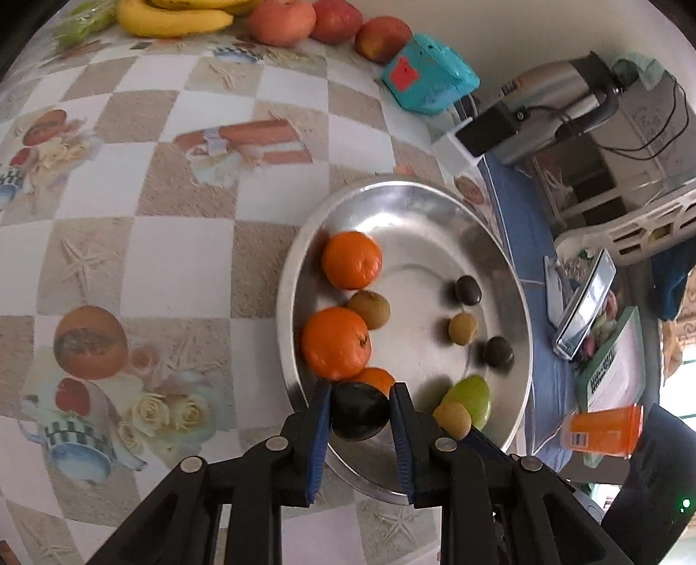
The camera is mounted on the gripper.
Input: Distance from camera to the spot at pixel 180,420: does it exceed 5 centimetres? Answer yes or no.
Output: Yes
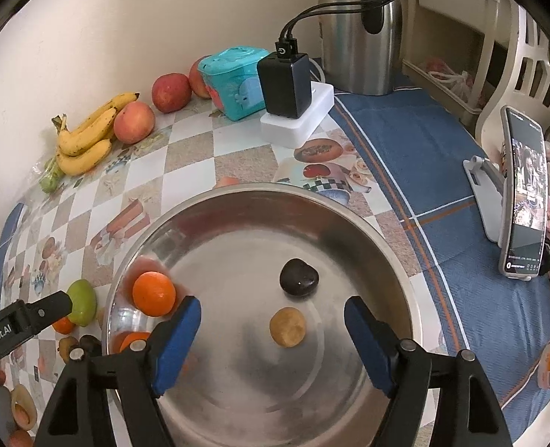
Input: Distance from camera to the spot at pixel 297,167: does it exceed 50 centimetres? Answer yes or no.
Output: No
